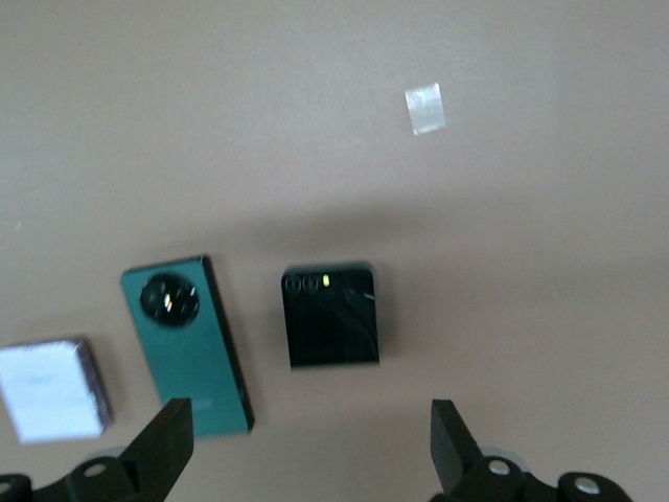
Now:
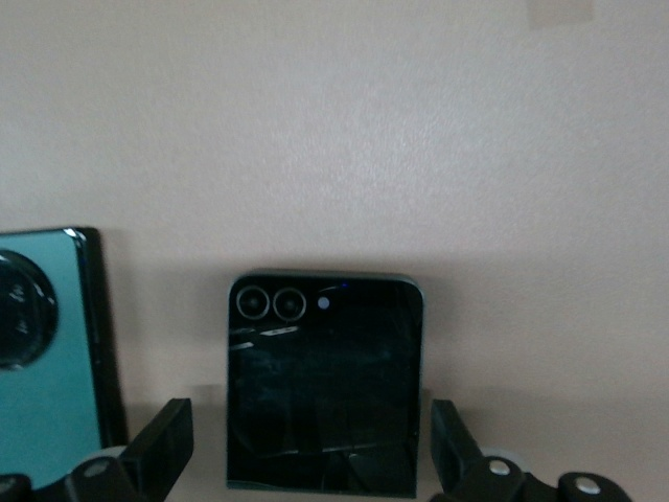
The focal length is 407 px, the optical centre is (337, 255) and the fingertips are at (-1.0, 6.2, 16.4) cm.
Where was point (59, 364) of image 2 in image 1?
[203, 323]
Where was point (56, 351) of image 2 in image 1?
[201, 317]
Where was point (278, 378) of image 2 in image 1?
[309, 317]
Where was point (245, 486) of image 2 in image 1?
[299, 367]
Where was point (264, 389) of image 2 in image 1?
[303, 322]
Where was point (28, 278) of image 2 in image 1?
[183, 285]
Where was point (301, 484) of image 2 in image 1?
[326, 363]
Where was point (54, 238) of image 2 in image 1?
[193, 264]
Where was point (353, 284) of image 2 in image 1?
[338, 272]
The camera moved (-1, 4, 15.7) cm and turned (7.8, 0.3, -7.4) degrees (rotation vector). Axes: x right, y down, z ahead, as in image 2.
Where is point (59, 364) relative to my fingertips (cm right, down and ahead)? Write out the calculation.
In image 1: (203, 323)
Lens distortion: small
With the camera's turn undone = (203, 323) rotated by (-7.8, -0.3, 7.4) degrees = (185, 363)
Shift in x = 185 - 59 = 126 px
Pixels from centre = 185 - 337 = -152 px
Depth = (focal length * move right - pixels from centre * move ahead) / shift = (407 * (-1) - (-152) * 15.7) / 126 = (-407 - (-2386.4)) / 126 = 1979.4 / 126 = 15.7 cm
Right of the camera: about -10.9 cm
Down from the camera: about 4.3 cm
From the fingertips = (right, down, depth) - fingertips = (-10.9, 4.3, 15.7) - (-1.0, 6.2, 16.4) = (-9.9, -1.9, -0.7) cm
Between the fingers? no
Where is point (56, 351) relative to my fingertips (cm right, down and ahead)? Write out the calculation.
In image 1: (201, 317)
Lens distortion: small
With the camera's turn undone = (201, 317) rotated by (-7.8, -0.3, 7.4) degrees = (184, 356)
Shift in x = 184 - 56 = 128 px
Pixels from centre = 184 - 337 = -153 px
Depth = (focal length * move right - pixels from centre * move ahead) / shift = (407 * (-1) - (-153) * 15.7) / 128 = (-407 - (-2402.1)) / 128 = 1995.1 / 128 = 15.6 cm
Right of the camera = (x - centre x) * depth / focal length = (56 - 337) * 15.6 / 407 = -10.8 cm
Down from the camera = (y - centre y) * depth / focal length = (351 - 255) * 15.6 / 407 = 3.7 cm
From the fingertips = (right, down, depth) - fingertips = (-10.8, 3.7, 15.6) - (-1.0, 6.2, 16.4) = (-9.8, -2.5, -0.8) cm
Between the fingers? no
